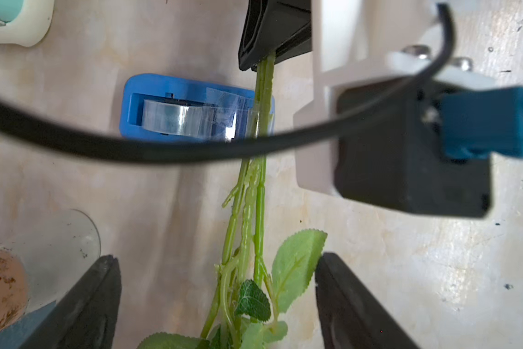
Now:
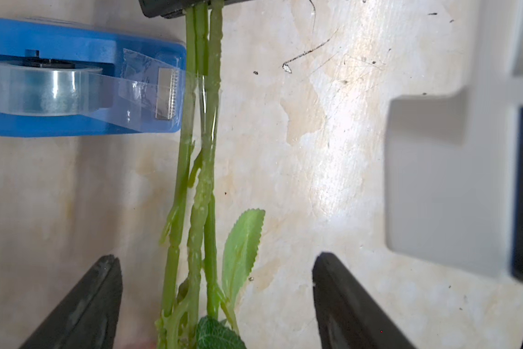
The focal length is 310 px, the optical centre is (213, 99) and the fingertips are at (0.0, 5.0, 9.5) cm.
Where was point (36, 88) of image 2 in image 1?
[169, 116]
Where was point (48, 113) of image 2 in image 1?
[173, 133]
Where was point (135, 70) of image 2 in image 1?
[225, 105]
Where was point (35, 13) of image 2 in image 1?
[172, 70]
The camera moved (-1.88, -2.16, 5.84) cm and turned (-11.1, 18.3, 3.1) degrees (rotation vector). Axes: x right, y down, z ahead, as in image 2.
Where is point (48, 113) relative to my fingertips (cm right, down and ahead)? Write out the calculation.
Match in image 1: (173, 133)
Lens distortion: small, but non-square pixels can throw off triangulation
Depth by eye ~ 14.3 cm
Right of the camera = (x - centre x) * depth / focal length = (48 - 213) * 14.3 / 310 = -7.6 cm
Down from the camera = (y - centre y) * depth / focal length = (113 - 99) * 14.3 / 310 = 0.6 cm
From the fingertips = (right, down, depth) - fingertips = (-7.6, 0.6, 14.3) - (0.0, 5.0, 9.5) = (-7.6, -4.4, 4.8) cm
If I closed now, would that point be between the fingertips? no
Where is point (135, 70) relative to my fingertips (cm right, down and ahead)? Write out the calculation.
Match in image 1: (225, 105)
Lens distortion: small, but non-square pixels can throw off triangulation
Depth by eye ~ 16.6 cm
Right of the camera ~ -4.2 cm
Down from the camera ~ -1.4 cm
From the fingertips = (right, down, depth) - fingertips = (-4.2, -1.4, 16.6) - (0.0, 5.0, 9.5) = (-4.2, -6.4, 7.1) cm
If I closed now, would that point be between the fingertips? no
